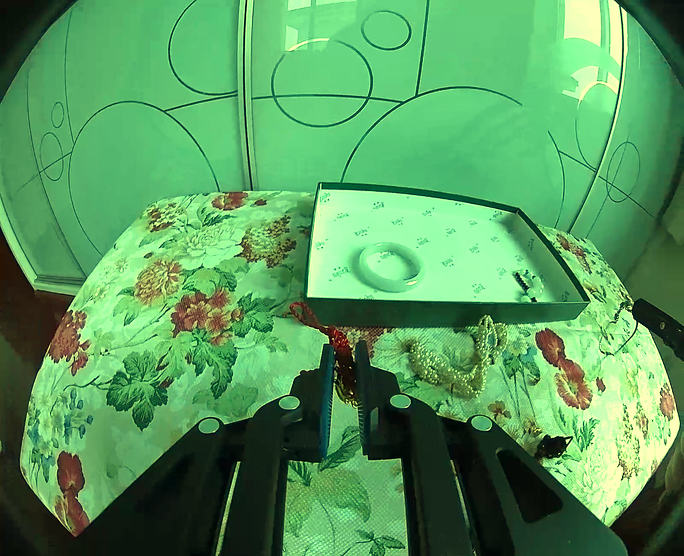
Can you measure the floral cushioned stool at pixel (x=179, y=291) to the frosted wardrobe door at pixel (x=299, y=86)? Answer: ~0.325 metres
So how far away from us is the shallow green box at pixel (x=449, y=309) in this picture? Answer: ~0.202 metres
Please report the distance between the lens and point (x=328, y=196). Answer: ~0.345 metres
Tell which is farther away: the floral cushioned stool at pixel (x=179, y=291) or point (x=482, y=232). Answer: point (x=482, y=232)
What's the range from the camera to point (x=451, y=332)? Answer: ~0.220 metres
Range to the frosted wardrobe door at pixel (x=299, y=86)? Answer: ~0.299 metres
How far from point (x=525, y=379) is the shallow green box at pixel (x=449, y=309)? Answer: ~0.102 metres
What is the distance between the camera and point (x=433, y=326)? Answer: ~0.222 metres
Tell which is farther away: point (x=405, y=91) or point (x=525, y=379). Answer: point (x=405, y=91)
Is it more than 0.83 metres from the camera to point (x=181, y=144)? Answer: no
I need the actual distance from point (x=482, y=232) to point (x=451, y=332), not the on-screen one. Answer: ~0.202 metres
